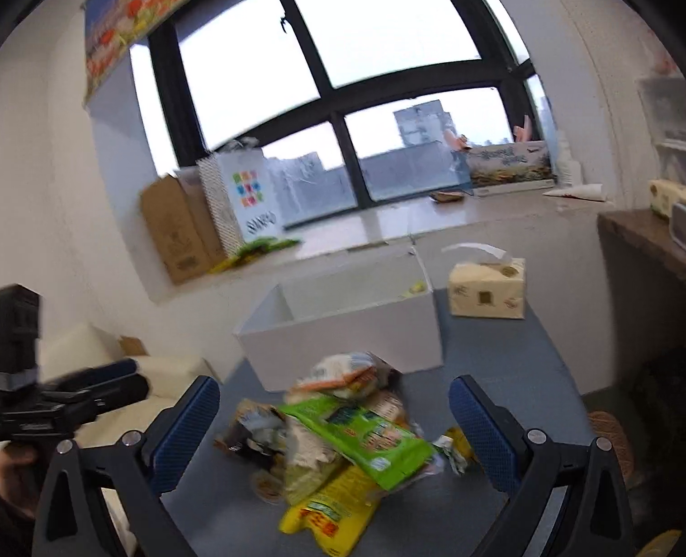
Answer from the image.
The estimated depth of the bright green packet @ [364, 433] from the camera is 232 millimeters.
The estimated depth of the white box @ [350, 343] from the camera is 364 millimeters.
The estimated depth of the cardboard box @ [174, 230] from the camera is 850 millimeters.
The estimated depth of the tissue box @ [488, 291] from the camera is 404 millimeters.
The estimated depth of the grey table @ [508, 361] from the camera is 322 millimeters.
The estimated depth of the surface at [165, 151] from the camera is 1042 millimeters.
